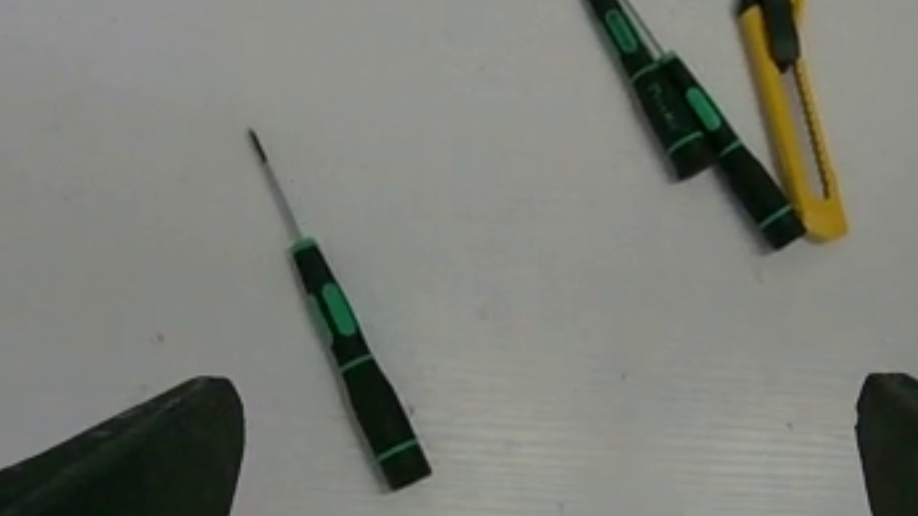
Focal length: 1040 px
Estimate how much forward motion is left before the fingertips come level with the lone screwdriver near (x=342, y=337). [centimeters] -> 13.6 cm
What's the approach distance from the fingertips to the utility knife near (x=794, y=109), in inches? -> 10.5 in
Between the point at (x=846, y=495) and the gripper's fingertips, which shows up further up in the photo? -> the gripper's fingertips
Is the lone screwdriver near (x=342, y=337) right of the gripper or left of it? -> left
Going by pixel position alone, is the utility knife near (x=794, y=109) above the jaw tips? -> yes
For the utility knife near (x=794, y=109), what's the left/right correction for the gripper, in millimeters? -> right 99 mm
